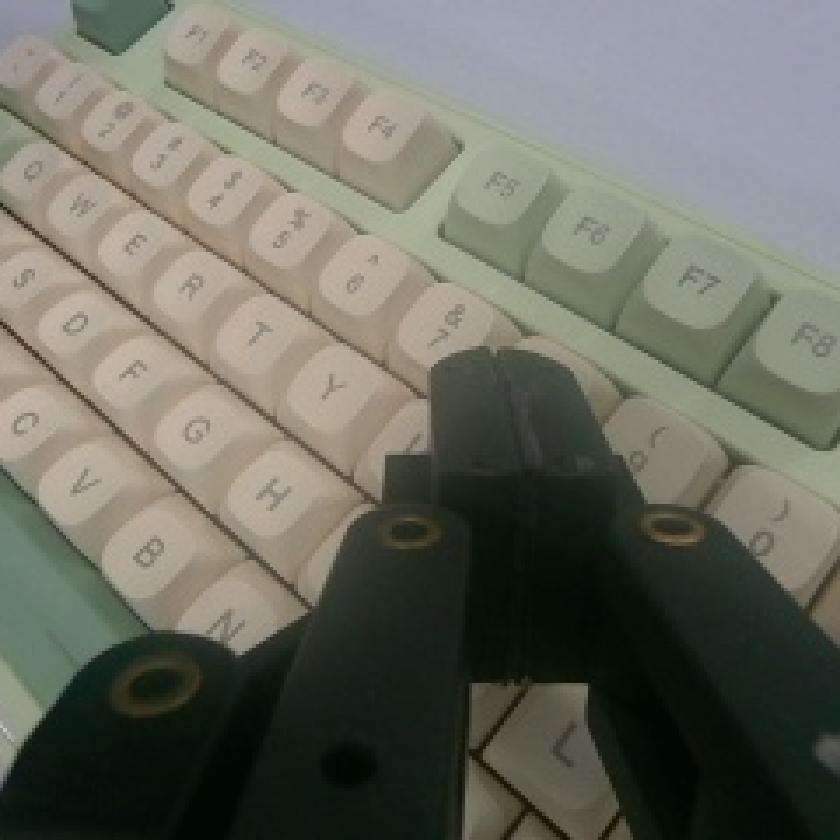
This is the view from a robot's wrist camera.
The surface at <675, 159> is 0.0 in above the table.
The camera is 5.4 in above the table.
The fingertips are 1.3 in off the table.
